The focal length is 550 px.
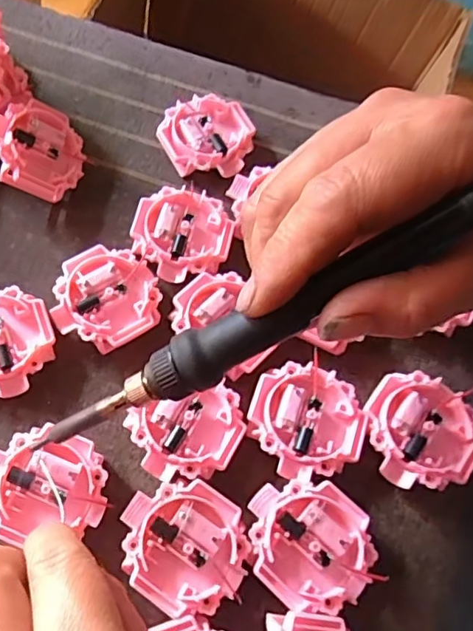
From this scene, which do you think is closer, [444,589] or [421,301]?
[421,301]

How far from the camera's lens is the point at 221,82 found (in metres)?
0.361

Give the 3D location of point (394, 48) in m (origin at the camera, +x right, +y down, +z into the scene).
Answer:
(0.189, -0.343, 0.778)

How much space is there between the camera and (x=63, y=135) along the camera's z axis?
29.8cm

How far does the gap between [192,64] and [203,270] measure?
157mm

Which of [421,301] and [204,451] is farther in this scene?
[204,451]

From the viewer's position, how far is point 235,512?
24.9 centimetres

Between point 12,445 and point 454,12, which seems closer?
point 12,445

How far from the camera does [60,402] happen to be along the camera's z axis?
0.845 feet

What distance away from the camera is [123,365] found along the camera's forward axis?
273 millimetres

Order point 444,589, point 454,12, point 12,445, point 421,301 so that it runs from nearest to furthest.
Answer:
1. point 421,301
2. point 12,445
3. point 444,589
4. point 454,12

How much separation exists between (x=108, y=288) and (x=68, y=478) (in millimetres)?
94

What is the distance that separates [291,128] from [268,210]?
18.4 cm

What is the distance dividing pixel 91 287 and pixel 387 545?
0.182m

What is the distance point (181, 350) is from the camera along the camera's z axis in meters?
0.198

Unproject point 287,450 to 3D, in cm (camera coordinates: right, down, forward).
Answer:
(1.9, 6.2, 26.3)

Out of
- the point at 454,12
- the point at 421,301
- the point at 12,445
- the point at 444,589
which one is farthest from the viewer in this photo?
the point at 454,12

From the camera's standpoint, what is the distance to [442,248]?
0.603 feet

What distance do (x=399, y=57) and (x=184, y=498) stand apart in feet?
2.373

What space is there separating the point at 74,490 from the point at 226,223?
15.9cm

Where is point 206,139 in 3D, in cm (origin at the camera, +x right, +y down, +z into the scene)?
(-2.1, -10.0, 32.1)

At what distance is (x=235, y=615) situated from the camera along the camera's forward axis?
0.243m

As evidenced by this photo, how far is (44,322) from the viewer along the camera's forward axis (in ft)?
0.854
